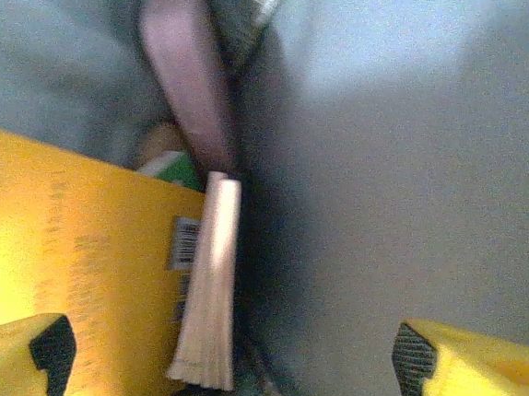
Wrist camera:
Would the small green book at (176, 168) get closer to the centre if the camera's view shifted right?
[a] no
[b] yes
Answer: a
To set a cup down as far from the blurred pinkish strip at (185, 79) as possible, which side of the image should it go on, left or right?
[a] left
[b] right
Answer: b
Were the photo printed and hung upside down on a wall, which of the small green book at (176, 168) or the blurred pinkish strip at (185, 79) would be seen nearer the floor?
[a] the small green book
[b] the blurred pinkish strip
Answer: b
